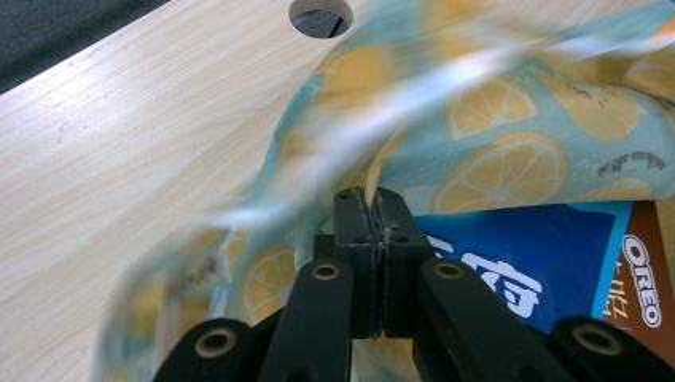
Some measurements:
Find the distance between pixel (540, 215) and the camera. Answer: 6.5 inches
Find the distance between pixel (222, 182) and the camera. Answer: 8.5 inches
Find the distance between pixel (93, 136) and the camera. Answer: 8.6 inches
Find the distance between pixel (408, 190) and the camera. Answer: 5.1 inches
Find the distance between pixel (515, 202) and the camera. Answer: 5.6 inches
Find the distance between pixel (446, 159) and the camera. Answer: 4.8 inches
